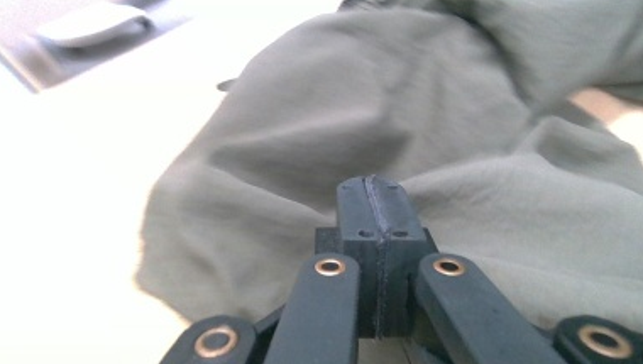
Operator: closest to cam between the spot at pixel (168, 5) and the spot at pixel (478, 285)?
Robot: spot at pixel (478, 285)
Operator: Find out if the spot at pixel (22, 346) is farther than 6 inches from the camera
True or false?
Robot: True.
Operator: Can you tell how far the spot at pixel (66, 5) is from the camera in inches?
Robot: 46.6
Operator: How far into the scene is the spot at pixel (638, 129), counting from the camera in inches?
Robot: 9.0
